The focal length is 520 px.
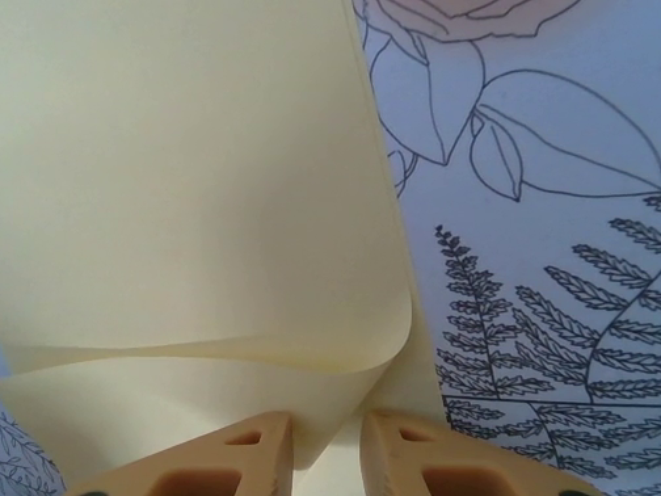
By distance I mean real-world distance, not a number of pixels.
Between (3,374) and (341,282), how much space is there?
0.308ft

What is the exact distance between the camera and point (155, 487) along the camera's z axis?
6.7cm

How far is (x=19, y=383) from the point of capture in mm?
122

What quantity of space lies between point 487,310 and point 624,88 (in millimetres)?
35

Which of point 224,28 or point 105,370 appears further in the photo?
point 105,370

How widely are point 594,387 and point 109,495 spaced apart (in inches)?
2.69

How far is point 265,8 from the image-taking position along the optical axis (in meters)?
0.074

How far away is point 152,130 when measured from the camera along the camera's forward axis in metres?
0.087

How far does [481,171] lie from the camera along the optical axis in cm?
7.1

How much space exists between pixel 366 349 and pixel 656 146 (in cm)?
5.1

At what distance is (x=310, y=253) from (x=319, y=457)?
0.041 meters

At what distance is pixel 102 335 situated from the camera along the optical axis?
10.7cm

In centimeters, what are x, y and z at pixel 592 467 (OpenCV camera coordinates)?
(4.1, 3.4, 8.0)

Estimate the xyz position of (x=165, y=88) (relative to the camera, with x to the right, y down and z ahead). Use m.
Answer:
(-0.027, -0.026, 0.083)

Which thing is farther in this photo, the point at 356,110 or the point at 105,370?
the point at 105,370

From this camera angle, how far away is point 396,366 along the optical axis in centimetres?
8.6

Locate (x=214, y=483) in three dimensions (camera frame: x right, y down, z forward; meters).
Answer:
(-0.016, 0.033, 0.073)

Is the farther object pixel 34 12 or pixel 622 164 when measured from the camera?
pixel 34 12

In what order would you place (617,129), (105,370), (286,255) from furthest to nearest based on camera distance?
(105,370) → (286,255) → (617,129)

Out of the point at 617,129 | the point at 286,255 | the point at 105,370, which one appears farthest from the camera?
the point at 105,370

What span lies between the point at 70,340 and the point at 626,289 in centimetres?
10.6

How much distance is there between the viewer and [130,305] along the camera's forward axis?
0.101 meters

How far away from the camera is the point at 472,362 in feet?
0.266
